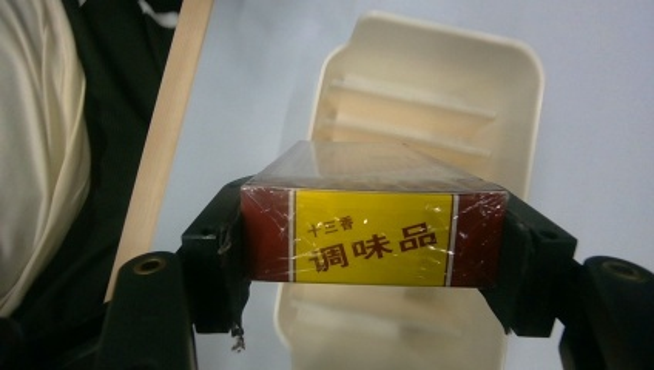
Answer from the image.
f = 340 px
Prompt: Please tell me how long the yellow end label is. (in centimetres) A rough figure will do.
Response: about 3 centimeters

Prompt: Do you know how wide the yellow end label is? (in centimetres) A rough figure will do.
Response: about 2 centimeters

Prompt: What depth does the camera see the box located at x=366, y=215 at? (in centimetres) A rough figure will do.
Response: about 7 centimeters

